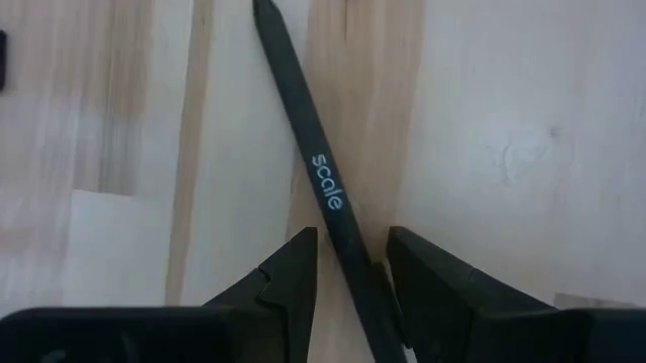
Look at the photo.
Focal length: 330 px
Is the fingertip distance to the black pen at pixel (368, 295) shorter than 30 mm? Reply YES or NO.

YES.

